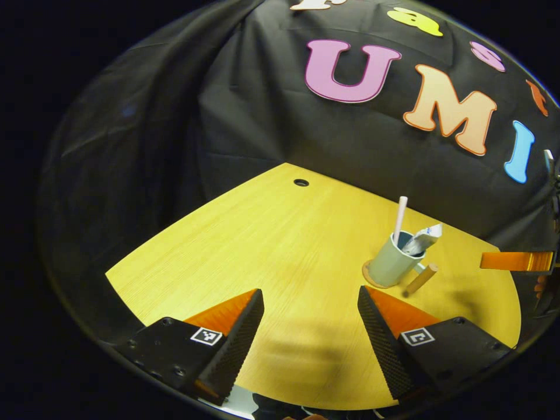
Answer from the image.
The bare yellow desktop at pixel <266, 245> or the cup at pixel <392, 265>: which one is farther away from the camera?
the bare yellow desktop
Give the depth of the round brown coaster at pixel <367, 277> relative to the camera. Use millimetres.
about 337 millimetres
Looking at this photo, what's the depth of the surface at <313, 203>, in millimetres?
about 555 millimetres
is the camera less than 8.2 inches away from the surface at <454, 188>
no
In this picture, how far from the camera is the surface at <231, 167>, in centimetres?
about 77.6 centimetres
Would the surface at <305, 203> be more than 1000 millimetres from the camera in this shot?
no
